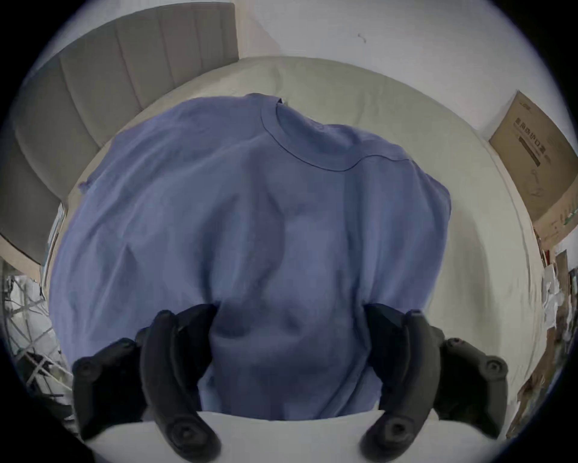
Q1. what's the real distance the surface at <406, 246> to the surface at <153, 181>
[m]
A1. About 0.300 metres.

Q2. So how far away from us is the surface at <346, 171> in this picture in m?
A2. About 0.176 metres.

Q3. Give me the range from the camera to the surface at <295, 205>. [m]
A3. About 0.162 metres.

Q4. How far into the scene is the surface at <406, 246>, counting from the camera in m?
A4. About 0.146 metres.

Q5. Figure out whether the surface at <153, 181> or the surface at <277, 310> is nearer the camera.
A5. The surface at <277, 310>.

